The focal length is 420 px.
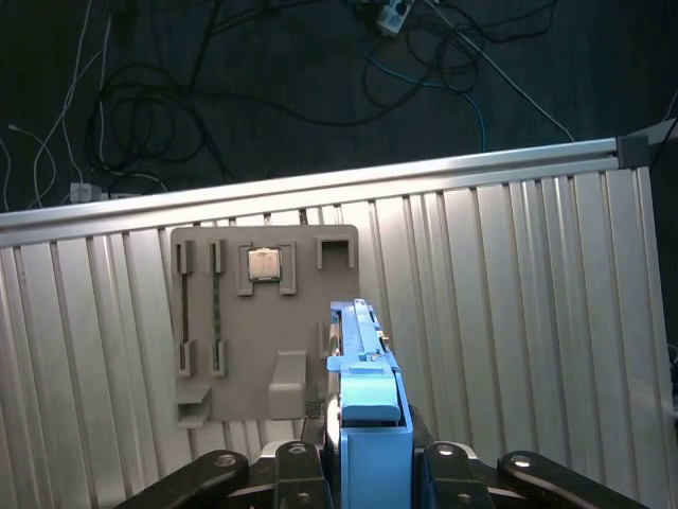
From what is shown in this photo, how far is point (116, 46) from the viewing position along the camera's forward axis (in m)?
1.280

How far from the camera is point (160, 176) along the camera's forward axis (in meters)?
1.293

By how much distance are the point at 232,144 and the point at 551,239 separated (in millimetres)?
1052

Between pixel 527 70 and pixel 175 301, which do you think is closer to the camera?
pixel 175 301

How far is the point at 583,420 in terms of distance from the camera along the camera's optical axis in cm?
49.9

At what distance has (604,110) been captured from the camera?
4.533 ft

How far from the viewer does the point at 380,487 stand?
0.367 feet

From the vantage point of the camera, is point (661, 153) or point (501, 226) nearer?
point (501, 226)

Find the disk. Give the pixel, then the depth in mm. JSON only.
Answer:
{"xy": [366, 398], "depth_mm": 115}

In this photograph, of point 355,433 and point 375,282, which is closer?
point 355,433

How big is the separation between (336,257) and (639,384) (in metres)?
0.400

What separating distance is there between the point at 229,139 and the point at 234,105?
0.351ft

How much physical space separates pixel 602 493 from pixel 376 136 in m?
1.320

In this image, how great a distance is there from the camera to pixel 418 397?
1.600 ft

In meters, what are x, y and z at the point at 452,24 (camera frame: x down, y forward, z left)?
(-0.760, 1.343, -0.368)

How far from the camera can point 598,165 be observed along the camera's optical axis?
494 millimetres

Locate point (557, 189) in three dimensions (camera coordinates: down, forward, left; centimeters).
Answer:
(-8.4, 49.4, -25.9)

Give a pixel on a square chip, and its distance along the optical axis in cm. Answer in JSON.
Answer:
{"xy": [264, 266], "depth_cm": 45.4}

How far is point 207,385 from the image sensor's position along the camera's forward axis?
462 millimetres
